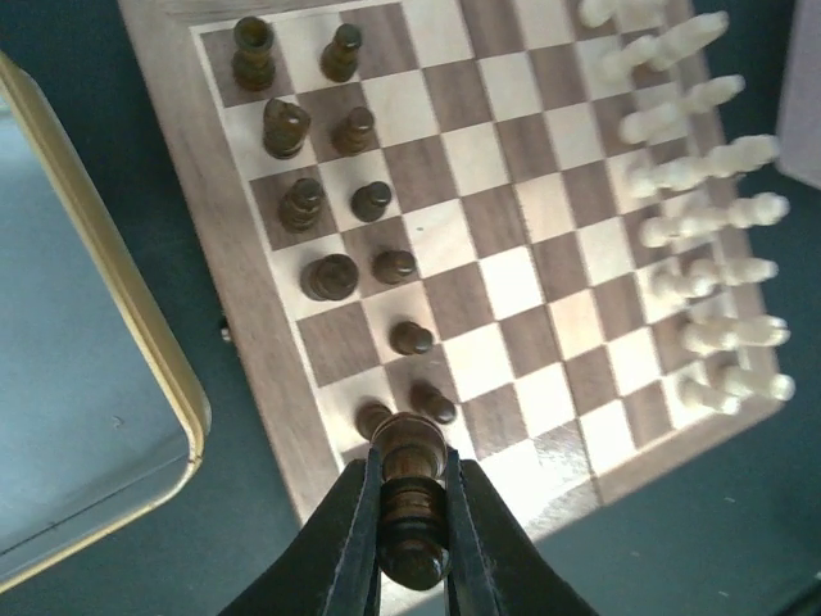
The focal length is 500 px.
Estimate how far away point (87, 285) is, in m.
0.21
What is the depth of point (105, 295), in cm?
21.2
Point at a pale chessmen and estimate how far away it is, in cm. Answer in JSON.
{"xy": [739, 381], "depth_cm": 28.0}
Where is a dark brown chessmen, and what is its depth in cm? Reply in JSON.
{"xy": [252, 63], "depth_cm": 18.9}
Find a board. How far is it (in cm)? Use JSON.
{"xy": [559, 359], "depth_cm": 25.3}
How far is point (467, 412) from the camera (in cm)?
23.8
